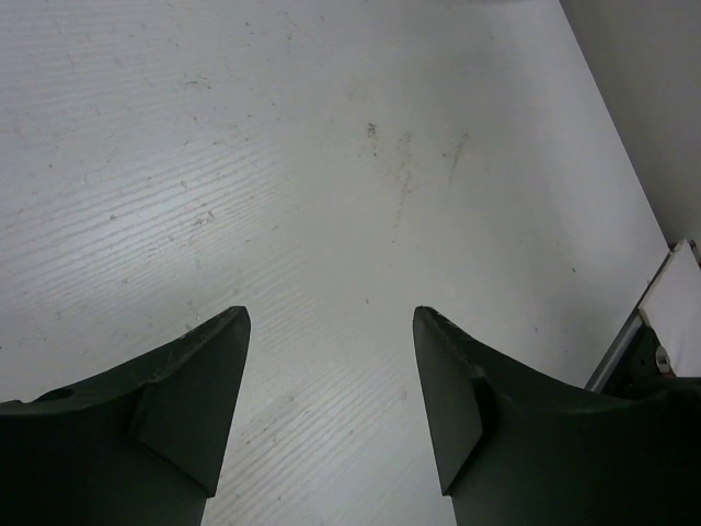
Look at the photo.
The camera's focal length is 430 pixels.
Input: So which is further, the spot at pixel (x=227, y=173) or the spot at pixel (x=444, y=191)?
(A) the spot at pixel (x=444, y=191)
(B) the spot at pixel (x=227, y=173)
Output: (A)
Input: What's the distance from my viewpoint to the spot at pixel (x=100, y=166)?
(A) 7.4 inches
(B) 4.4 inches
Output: (A)
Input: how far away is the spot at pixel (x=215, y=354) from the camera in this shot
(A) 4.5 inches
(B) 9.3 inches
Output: (A)
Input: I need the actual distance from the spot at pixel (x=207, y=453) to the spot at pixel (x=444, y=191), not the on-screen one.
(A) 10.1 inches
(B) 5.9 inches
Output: (A)
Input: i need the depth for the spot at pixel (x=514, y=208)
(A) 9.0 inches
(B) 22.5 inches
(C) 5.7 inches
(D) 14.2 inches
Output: (D)
